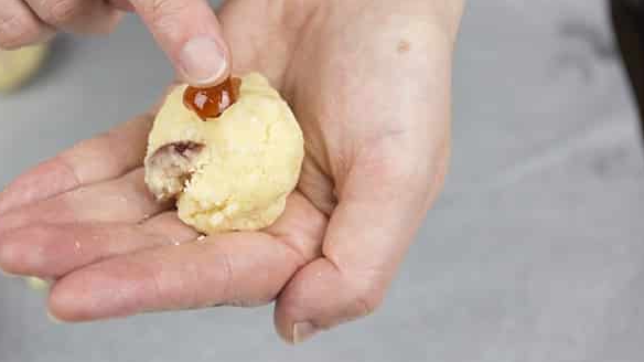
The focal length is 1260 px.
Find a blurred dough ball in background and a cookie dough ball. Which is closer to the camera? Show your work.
Blurred dough ball in background: at (2, 68), depth: about 42.6 cm
Cookie dough ball: at (226, 159), depth: about 31.1 cm
Comparison: 31.1 < 42.6
Closer: cookie dough ball
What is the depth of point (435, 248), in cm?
41.0
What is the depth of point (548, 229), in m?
0.41
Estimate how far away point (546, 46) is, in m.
0.46
